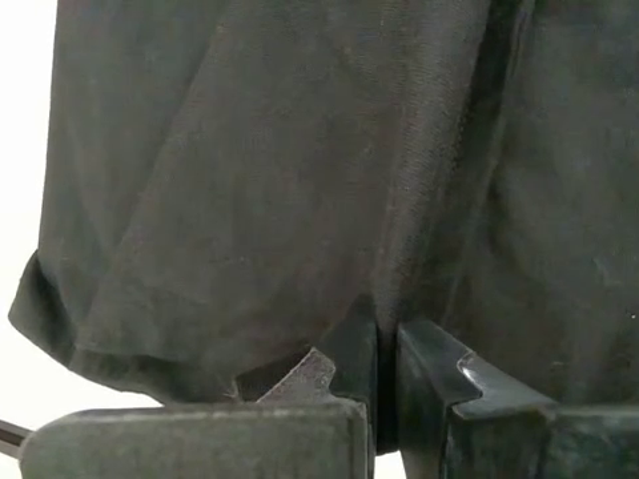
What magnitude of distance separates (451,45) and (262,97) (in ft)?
0.184

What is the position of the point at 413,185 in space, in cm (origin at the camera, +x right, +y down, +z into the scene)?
(2.3, -1.3, 10.6)

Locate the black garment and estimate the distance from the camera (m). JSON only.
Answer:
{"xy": [296, 213], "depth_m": 0.127}

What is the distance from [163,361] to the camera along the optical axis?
14.6cm

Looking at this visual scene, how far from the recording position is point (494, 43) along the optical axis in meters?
0.107

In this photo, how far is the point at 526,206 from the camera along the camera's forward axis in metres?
0.109

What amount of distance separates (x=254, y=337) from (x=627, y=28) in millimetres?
129

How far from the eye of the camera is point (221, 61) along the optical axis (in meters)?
0.135

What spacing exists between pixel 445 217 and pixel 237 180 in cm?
6.3

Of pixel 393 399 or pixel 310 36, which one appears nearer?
pixel 393 399

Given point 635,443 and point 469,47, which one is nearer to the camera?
point 635,443

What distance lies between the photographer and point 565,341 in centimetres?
10.6

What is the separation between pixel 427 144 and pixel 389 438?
0.068m

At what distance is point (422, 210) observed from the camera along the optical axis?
0.347 ft

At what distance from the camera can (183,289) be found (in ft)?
0.464

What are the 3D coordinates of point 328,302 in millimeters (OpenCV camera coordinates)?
(3, 18, 122)

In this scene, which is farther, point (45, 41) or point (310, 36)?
point (45, 41)

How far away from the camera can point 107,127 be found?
0.155 metres
